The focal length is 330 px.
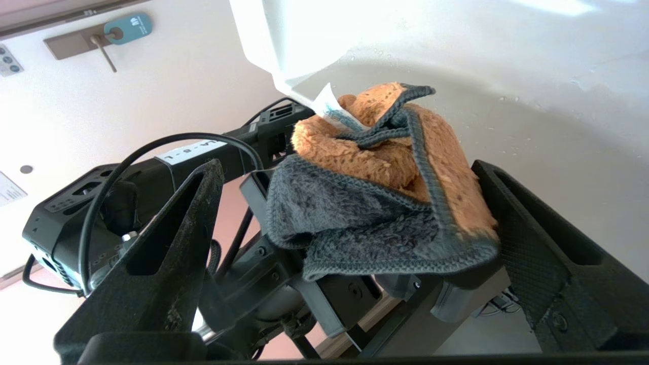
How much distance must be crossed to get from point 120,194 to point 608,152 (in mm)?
433

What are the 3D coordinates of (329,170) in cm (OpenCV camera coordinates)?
(0.2, -0.6, 14.2)

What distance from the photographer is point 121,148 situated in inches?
55.23

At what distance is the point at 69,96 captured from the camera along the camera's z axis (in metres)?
1.208

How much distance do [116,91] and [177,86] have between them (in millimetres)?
224

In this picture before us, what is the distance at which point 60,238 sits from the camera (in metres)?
0.260

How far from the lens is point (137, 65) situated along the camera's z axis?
1237mm

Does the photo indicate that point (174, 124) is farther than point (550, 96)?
Yes

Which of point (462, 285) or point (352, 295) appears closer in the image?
point (352, 295)

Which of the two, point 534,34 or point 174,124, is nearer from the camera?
point 534,34

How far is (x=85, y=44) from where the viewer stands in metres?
1.122

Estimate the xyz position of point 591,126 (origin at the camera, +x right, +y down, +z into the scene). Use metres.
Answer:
(0.232, -0.050, 0.281)

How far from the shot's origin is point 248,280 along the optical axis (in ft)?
0.688

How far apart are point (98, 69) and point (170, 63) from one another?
248mm

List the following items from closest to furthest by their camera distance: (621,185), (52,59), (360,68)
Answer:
(621,185), (360,68), (52,59)

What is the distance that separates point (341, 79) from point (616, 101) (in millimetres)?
312

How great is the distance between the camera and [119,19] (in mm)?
1116

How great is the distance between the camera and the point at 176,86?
1345 mm

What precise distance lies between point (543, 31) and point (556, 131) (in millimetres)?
90

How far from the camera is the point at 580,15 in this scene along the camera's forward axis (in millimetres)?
251

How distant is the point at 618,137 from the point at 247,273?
12.39 inches

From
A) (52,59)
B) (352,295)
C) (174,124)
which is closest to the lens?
(352,295)

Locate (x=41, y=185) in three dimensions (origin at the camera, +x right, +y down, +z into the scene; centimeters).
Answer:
(-120.2, 0.5, 136.8)
